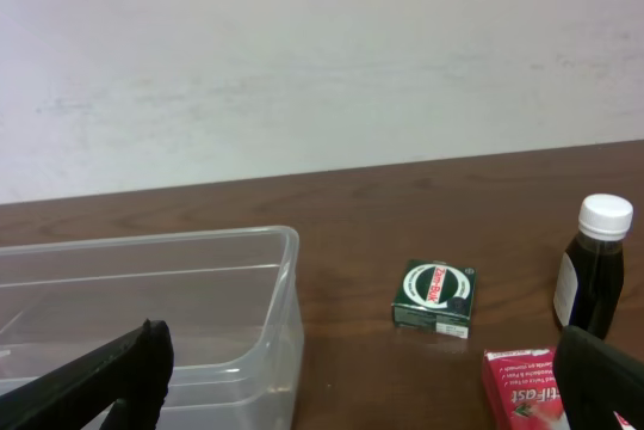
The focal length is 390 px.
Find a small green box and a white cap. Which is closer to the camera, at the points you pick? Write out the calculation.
Small green box: at (435, 292), depth: about 32.2 cm
White cap: at (606, 215), depth: about 24.8 cm
Compare the depths: 24.8 < 32.2
Answer: white cap
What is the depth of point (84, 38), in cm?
50.2
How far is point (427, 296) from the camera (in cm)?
31.8
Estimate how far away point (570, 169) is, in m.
0.543
